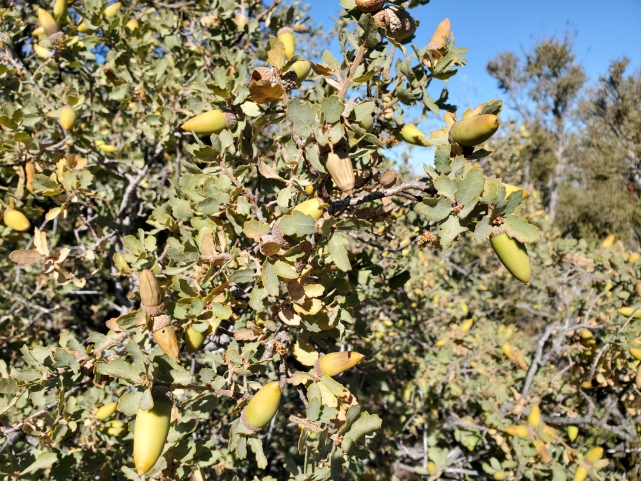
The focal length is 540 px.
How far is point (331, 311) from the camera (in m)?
0.23
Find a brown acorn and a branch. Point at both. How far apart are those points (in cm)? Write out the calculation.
Brown acorn: at (150, 294), depth ≈ 22.1 cm
Branch: at (378, 195), depth ≈ 20.7 cm
Difference across the image ≈ 9.9 cm
Depth difference = 22.1 - 20.7 = 1.4 cm
Total distance = √(difference across the image² + depth difference²) = √(9.9² + 1.4²) = 10.0 cm
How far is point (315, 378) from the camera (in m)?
0.22
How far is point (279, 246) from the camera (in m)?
0.21
